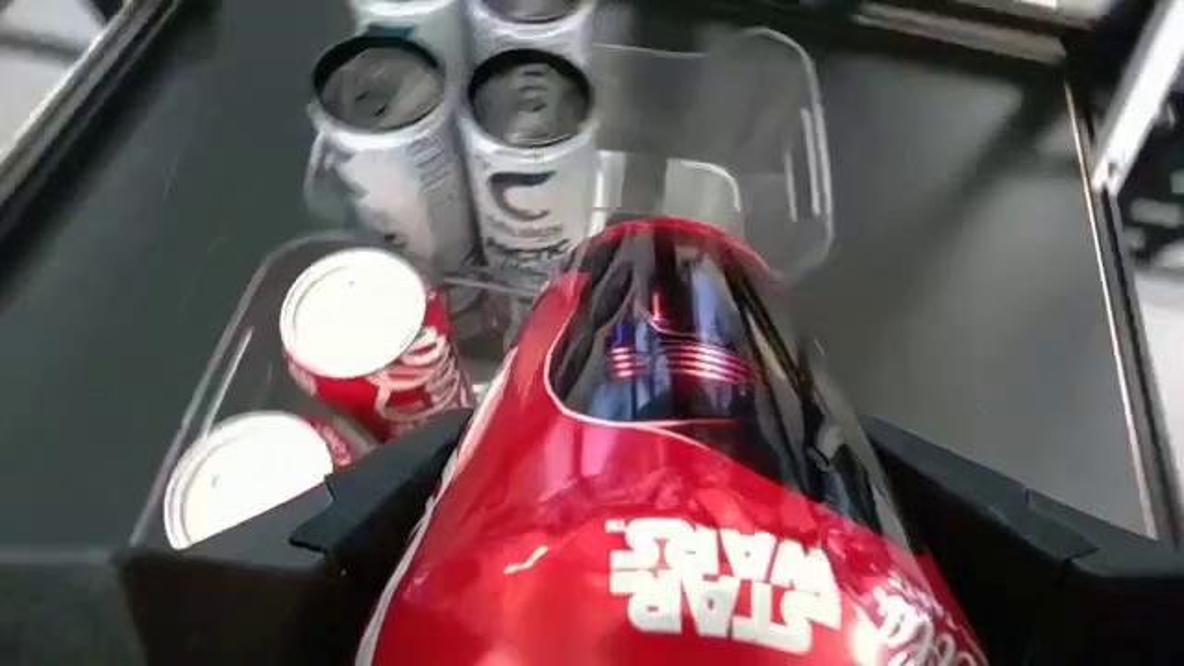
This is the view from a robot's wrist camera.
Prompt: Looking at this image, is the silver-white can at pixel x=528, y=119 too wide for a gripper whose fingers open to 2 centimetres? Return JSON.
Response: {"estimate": true}

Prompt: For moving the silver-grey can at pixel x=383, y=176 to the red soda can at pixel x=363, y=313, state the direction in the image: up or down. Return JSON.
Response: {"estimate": "down"}

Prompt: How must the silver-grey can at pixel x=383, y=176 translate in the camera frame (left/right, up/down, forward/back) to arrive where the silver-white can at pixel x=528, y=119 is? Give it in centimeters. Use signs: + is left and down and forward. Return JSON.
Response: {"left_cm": -6.2, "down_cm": -2.1, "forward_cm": -0.8}

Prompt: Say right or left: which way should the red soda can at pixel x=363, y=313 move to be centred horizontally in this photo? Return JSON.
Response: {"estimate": "right"}

